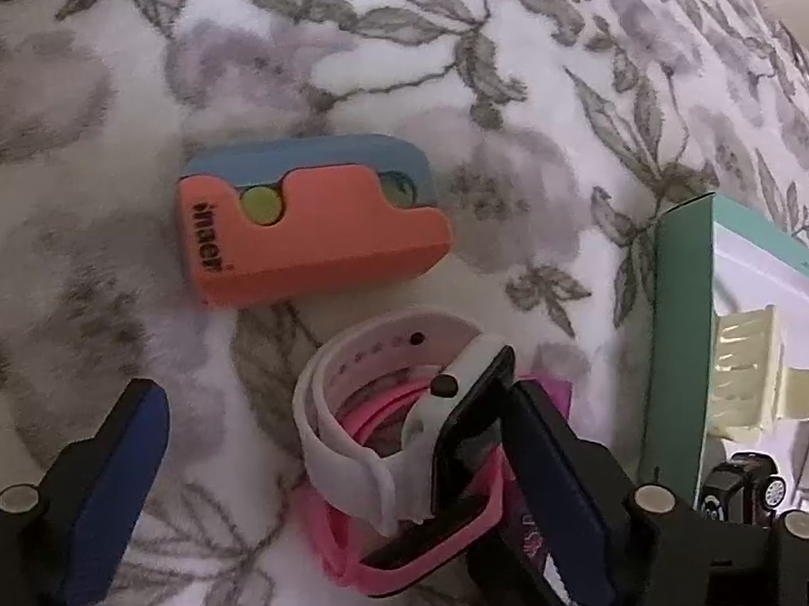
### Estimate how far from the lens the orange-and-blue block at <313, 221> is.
13.8 centimetres.

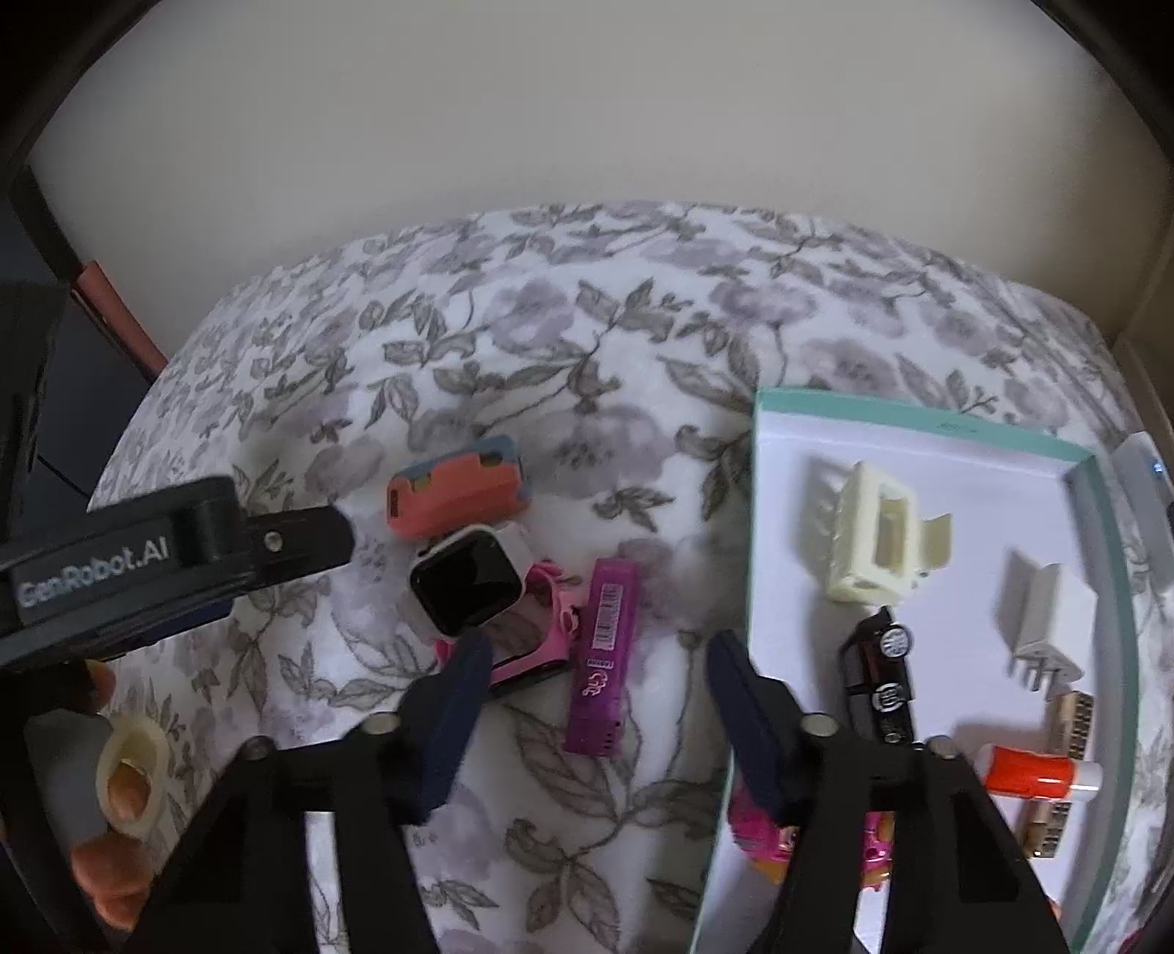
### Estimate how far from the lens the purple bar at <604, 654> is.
16.8 centimetres.

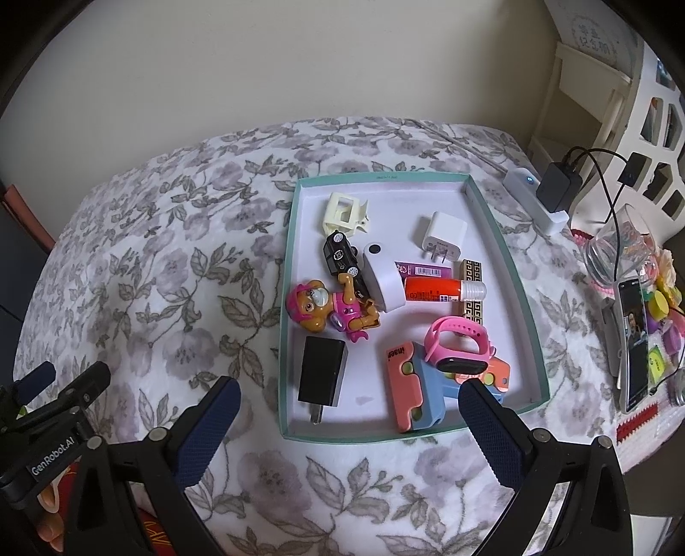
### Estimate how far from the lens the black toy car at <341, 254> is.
24.4 centimetres.

